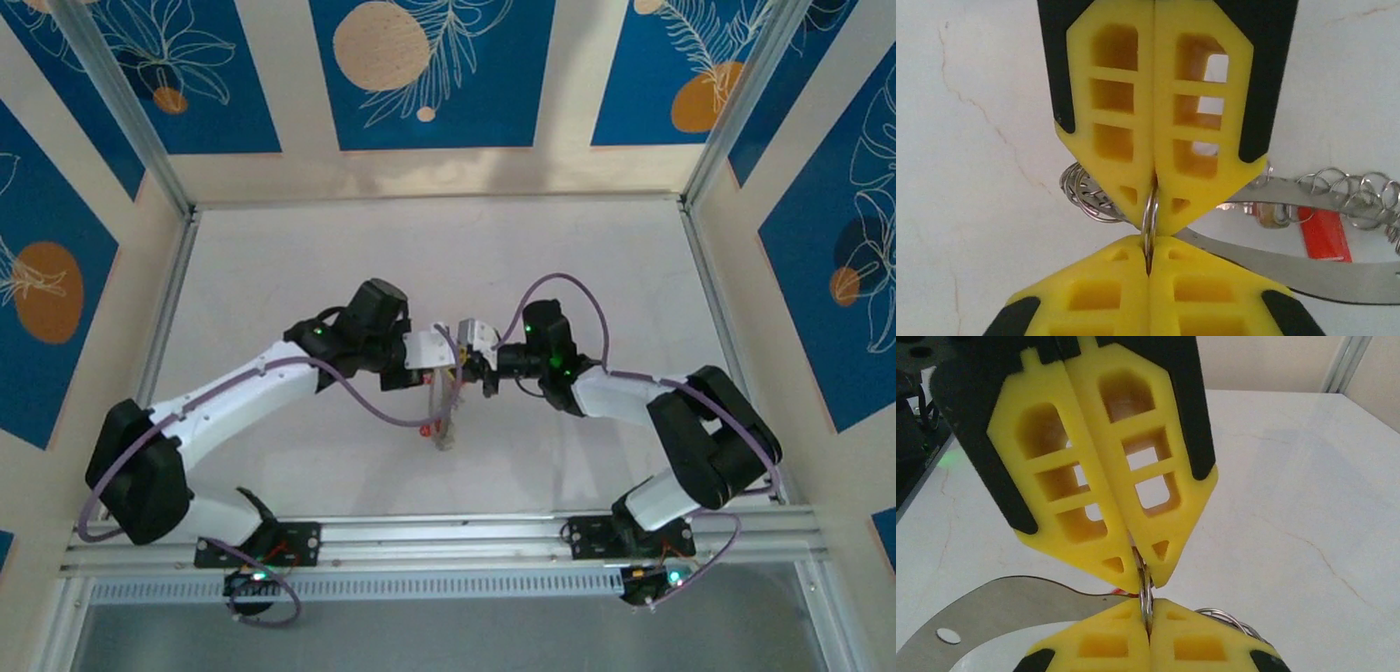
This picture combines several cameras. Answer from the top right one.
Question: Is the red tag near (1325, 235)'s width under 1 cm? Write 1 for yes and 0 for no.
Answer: 0

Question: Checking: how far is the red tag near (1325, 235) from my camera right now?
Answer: 0.207 m, roughly.

